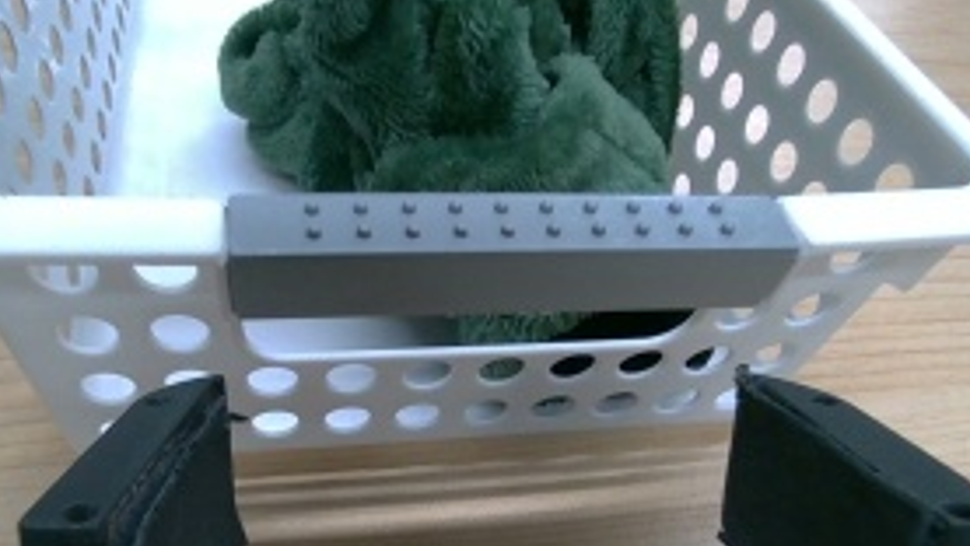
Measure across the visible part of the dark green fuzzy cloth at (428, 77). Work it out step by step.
Actual size ≈ 12.1 cm
Edges: (222, 77), (677, 77)
Apparent size = 677 − 222 = 455 px
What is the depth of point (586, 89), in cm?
14.9
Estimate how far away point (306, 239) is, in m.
0.10
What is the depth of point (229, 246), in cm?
9.6
